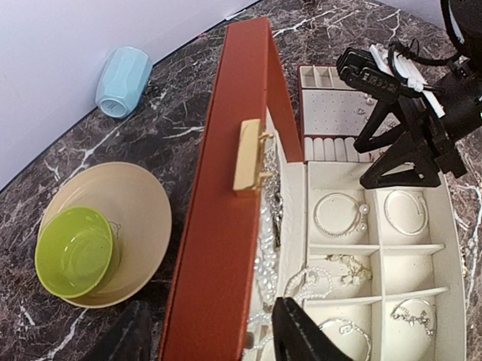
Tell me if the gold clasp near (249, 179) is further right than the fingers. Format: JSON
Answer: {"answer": true}
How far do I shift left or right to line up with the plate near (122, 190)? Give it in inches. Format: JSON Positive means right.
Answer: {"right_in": -4.6}
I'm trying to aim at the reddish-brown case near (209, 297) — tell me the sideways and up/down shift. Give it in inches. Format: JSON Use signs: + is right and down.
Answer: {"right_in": 0.0, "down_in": -0.4}
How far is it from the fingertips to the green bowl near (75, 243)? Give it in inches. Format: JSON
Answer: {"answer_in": 11.9}
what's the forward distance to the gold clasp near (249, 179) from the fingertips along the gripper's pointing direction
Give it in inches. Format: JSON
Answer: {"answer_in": 1.3}
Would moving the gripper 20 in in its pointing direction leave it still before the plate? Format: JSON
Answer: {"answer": false}
